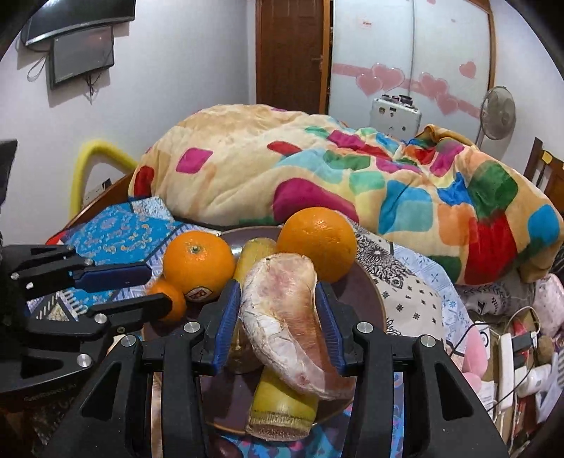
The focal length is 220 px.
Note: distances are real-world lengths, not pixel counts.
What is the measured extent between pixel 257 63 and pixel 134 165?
193.4cm

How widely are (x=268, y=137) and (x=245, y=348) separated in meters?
0.571

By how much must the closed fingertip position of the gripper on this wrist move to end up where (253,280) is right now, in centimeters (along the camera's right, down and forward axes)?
(-1.3, -1.1, -0.9)

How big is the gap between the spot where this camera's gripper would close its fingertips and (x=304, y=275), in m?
0.020

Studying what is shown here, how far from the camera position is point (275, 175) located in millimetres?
387

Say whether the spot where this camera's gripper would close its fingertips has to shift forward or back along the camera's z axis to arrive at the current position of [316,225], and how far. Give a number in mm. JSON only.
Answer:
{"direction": "forward", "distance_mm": 35}

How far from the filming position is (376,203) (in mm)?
380

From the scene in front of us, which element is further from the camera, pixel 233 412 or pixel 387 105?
pixel 387 105

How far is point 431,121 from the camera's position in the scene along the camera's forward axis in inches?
51.25

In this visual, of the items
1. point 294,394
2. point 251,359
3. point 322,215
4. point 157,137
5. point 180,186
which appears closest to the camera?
point 294,394

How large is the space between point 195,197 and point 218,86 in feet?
6.371

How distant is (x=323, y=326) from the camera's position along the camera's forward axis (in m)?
0.095

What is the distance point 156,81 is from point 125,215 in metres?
1.438

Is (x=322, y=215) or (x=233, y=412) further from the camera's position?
(x=322, y=215)

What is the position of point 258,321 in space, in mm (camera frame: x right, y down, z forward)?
(-8, 42, 99)

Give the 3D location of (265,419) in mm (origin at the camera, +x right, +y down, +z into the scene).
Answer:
(-4, 86, 74)

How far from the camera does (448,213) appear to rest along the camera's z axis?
0.344 m

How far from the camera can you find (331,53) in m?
1.312

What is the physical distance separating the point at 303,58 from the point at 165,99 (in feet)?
5.231

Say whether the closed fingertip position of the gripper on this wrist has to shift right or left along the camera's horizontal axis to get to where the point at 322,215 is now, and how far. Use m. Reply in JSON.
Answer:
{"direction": "right", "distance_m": 0.035}

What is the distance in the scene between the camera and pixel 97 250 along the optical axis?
0.230 meters

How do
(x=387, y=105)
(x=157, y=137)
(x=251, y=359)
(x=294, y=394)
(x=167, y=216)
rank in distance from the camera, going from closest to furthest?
1. (x=294, y=394)
2. (x=251, y=359)
3. (x=167, y=216)
4. (x=387, y=105)
5. (x=157, y=137)

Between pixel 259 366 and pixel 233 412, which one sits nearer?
pixel 233 412

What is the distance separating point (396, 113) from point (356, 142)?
82.2 cm

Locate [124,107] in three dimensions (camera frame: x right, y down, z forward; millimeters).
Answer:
(-938, -788, 945)

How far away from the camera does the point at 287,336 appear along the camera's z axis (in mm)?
95

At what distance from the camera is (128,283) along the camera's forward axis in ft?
0.412
